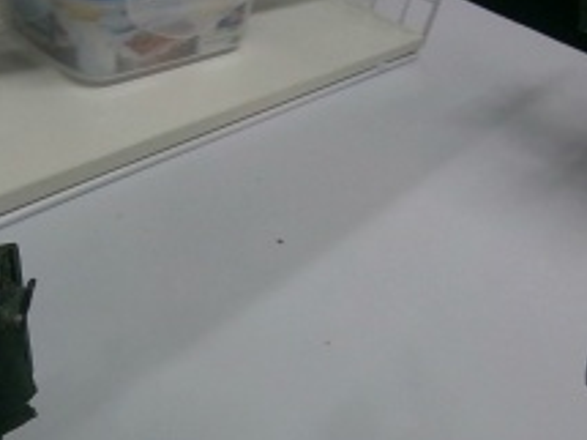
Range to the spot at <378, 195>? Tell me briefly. The spot at <378, 195> sits 11.5 inches from the camera.
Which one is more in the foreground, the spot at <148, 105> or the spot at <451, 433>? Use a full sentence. Between the spot at <148, 105> and the spot at <451, 433>, the lens is nearest to the spot at <451, 433>.
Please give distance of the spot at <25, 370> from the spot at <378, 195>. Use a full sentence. From the spot at <25, 370> to the spot at <378, 195> it is 9.0 inches.
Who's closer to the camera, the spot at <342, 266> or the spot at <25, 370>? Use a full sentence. Between the spot at <342, 266> and the spot at <25, 370>, the one closer to the camera is the spot at <25, 370>.
